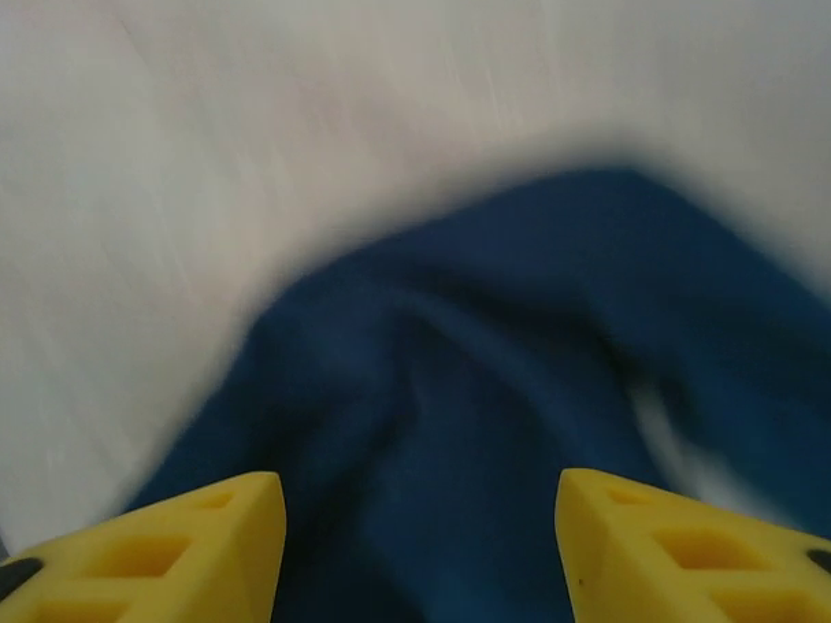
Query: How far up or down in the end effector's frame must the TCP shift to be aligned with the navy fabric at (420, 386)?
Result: down: 4 cm
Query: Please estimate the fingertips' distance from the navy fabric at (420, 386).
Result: 10 cm
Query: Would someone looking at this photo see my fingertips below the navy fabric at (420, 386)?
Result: yes
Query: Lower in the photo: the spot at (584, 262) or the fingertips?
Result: the fingertips
